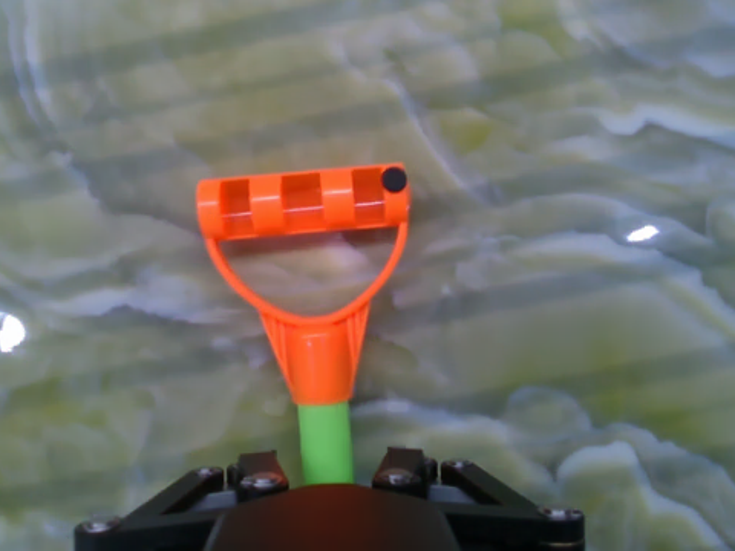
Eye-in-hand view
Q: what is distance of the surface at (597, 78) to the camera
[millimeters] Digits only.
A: 263
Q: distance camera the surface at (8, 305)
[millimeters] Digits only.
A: 267
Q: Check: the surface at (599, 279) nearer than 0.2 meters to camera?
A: No.
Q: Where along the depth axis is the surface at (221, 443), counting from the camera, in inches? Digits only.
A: 10.8
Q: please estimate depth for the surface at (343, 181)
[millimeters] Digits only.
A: 247
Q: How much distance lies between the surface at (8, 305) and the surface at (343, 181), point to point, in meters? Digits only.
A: 0.141
